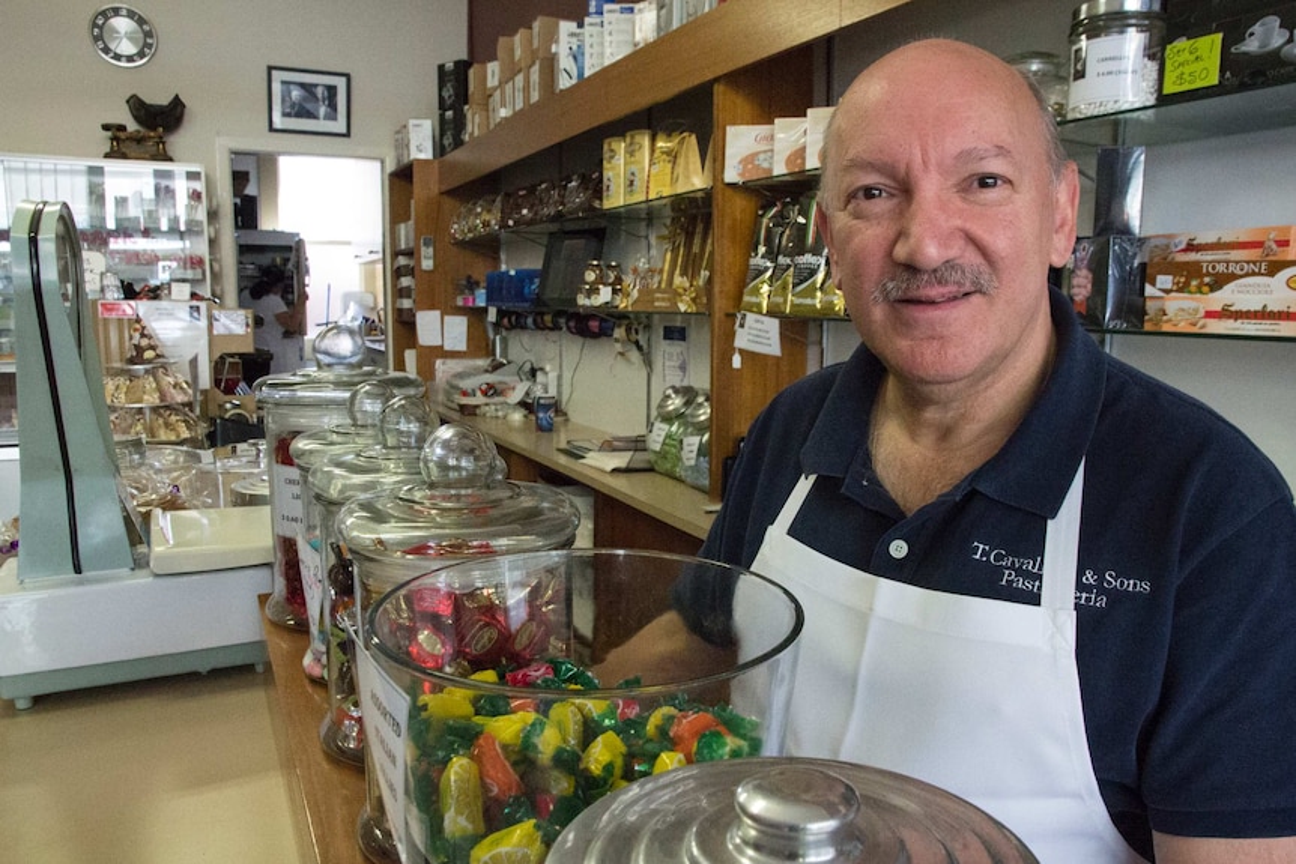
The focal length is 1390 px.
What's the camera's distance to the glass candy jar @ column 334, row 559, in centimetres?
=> 113 centimetres
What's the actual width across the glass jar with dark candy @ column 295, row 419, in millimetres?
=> 167 millimetres
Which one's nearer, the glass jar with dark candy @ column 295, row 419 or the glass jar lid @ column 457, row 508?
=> The glass jar lid
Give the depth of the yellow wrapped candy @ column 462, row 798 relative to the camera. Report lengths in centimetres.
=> 77 centimetres
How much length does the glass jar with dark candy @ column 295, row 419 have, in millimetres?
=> 319 millimetres
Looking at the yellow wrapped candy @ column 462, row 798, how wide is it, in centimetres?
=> 2 centimetres
